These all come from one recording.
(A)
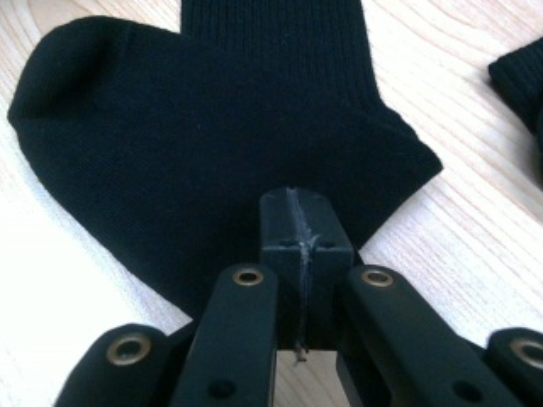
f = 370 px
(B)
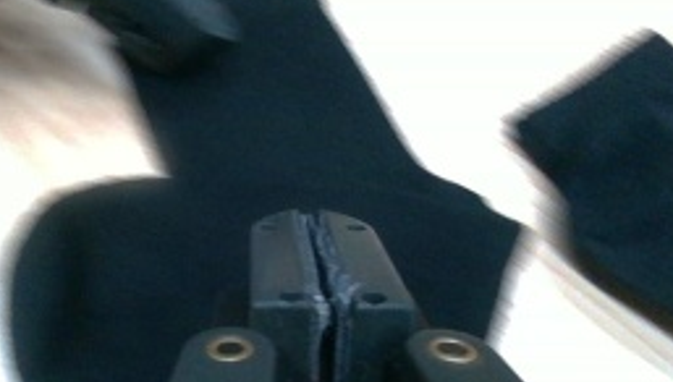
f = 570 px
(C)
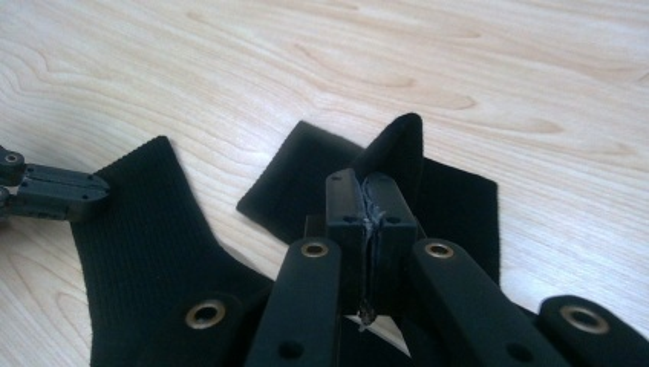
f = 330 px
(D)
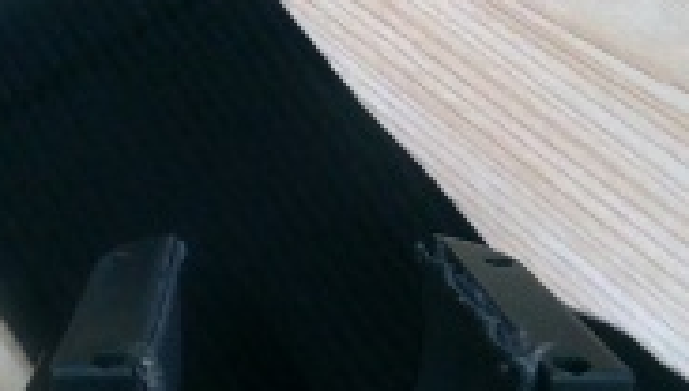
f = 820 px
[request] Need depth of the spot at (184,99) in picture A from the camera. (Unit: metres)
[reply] That's 0.114 m.
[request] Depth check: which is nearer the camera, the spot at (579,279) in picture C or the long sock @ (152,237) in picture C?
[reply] Going with the spot at (579,279) in picture C.
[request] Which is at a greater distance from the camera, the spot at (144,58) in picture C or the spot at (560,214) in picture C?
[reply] The farther one is the spot at (144,58) in picture C.
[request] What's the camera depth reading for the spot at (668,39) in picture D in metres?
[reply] It's 0.182 m away.
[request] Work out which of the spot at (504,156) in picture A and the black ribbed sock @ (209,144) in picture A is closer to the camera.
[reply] Pretty sure it's the black ribbed sock @ (209,144) in picture A.
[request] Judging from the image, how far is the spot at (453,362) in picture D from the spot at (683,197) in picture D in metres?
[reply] Approximately 0.094 m.
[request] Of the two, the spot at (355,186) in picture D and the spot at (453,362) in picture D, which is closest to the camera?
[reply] Closer: the spot at (453,362) in picture D
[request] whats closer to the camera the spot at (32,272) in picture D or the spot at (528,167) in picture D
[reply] Closer: the spot at (32,272) in picture D
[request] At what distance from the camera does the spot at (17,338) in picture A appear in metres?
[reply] Depth: 0.100 m.
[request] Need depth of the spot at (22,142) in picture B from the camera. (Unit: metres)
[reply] It's about 0.159 m away.
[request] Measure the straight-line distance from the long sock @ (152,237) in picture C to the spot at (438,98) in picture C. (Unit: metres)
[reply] Around 0.197 m, point to point.
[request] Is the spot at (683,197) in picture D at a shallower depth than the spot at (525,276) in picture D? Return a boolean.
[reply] false
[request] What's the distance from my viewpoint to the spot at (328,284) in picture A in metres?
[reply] I'd say 0.079 m.
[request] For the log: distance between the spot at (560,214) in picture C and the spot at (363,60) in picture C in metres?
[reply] Around 0.160 m.
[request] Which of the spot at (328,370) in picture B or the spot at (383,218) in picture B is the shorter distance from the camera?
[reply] The spot at (328,370) in picture B is closest.
